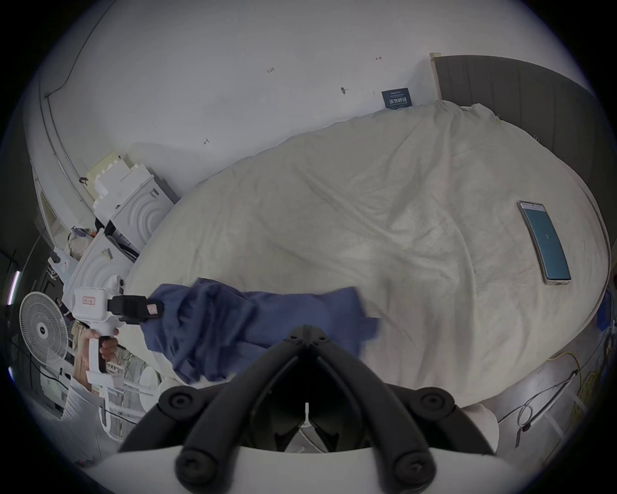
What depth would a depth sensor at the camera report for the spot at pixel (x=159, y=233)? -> Approximately 85.8 cm.
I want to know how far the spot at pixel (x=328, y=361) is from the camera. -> Approximately 6.8 cm.
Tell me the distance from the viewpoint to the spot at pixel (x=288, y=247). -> Approximately 33.0 cm.
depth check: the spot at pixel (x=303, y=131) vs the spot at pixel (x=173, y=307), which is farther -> The spot at pixel (x=303, y=131).
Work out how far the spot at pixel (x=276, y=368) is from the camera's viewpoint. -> Approximately 6.3 cm.
